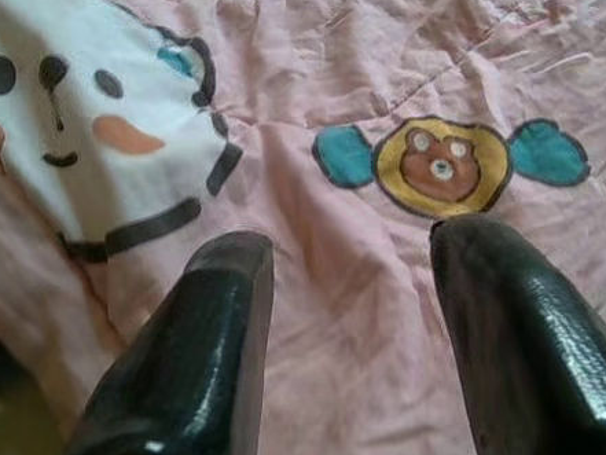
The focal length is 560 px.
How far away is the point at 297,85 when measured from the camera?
1.113 ft

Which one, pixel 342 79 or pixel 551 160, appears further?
pixel 342 79

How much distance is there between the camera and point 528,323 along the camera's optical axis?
0.205 ft

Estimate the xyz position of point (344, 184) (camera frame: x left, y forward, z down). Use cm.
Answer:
(-2.2, 28.9, -2.2)

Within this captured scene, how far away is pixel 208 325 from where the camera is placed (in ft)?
0.215

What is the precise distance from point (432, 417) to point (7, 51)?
0.862 feet

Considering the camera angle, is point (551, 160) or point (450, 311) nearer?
point (450, 311)

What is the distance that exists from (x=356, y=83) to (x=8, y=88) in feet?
0.611

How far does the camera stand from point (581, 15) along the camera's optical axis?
31.6cm

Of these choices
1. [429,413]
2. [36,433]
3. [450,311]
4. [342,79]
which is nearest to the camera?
[450,311]

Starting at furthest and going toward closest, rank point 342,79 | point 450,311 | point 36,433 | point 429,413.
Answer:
point 342,79, point 36,433, point 429,413, point 450,311

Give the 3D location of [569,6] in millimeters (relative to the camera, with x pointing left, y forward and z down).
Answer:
(-163, 324, -136)

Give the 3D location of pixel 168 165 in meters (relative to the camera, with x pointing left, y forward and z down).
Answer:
(0.062, 0.260, -0.029)

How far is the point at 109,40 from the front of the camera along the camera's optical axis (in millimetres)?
299

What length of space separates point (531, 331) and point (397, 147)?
0.250 metres

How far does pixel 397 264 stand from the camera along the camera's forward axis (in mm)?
259

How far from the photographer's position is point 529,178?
0.272 meters

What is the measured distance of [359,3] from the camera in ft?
1.260

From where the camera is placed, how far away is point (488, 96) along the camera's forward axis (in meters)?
0.310

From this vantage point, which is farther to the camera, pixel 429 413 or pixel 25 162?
pixel 25 162

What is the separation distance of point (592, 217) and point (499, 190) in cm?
4.6

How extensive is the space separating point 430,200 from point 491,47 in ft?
0.402

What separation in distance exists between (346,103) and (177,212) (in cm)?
12.7
